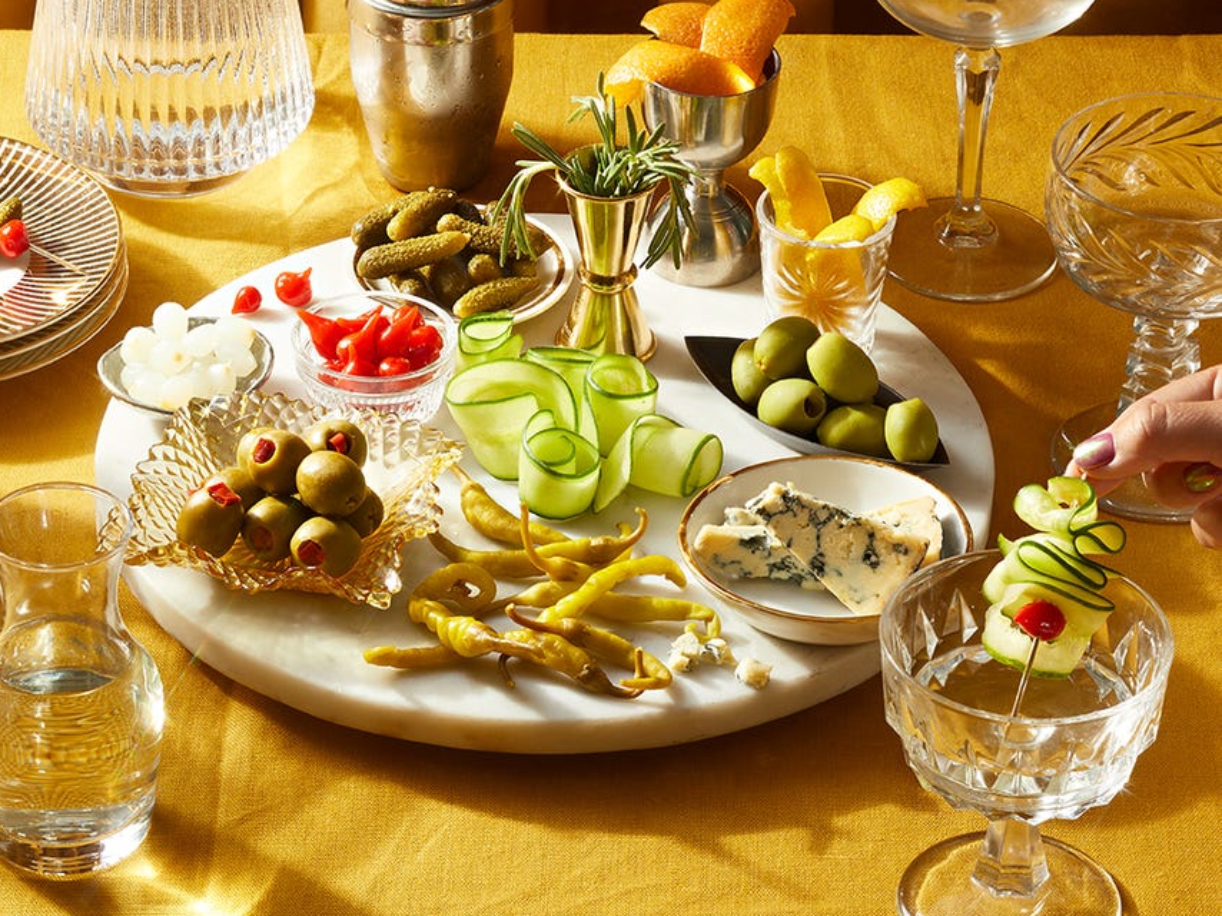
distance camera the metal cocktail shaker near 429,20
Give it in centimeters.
143.5 cm
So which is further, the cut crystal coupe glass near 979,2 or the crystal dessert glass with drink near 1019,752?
the cut crystal coupe glass
